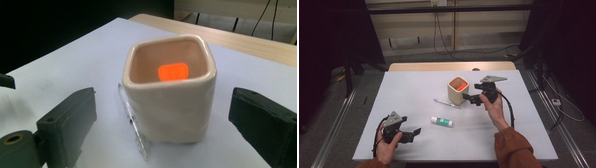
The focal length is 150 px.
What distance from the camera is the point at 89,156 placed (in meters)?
0.202

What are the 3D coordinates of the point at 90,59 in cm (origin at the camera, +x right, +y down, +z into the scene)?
(-14.5, -6.0, 37.9)

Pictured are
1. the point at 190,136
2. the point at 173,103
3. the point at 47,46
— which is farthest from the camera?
the point at 47,46

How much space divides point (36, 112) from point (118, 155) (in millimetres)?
192

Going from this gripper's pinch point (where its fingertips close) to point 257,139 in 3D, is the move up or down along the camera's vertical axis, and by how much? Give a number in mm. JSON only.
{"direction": "down", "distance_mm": 21}

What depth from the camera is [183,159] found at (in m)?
0.179

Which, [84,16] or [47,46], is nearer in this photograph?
[47,46]

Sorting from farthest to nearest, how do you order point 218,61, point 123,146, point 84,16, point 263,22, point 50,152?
1. point 263,22
2. point 84,16
3. point 218,61
4. point 123,146
5. point 50,152

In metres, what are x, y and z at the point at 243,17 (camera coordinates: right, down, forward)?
(0.774, -0.543, 1.230)

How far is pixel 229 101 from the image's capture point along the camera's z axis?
0.727 feet

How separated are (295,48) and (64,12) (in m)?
0.856

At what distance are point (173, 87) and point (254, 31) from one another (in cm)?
174.1

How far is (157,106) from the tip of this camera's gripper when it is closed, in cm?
2.6

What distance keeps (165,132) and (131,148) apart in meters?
0.060

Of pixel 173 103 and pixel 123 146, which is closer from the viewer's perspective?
pixel 173 103

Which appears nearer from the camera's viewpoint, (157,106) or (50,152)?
(50,152)

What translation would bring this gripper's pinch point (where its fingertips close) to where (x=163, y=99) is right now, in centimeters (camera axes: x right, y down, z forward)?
(0.4, 0.7, 1.6)

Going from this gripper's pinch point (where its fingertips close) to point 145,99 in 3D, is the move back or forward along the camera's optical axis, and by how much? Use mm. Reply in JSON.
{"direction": "forward", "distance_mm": 18}

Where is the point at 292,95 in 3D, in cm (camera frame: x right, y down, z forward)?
(20.0, 1.6, 21.0)

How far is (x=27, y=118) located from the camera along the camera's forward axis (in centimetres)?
27.3

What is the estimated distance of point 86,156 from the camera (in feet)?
0.664

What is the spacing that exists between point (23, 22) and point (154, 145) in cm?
76.5

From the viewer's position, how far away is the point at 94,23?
844 mm

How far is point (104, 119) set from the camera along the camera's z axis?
9.48 inches

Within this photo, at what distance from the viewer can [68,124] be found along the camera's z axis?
2.56 inches

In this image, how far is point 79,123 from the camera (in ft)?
0.242
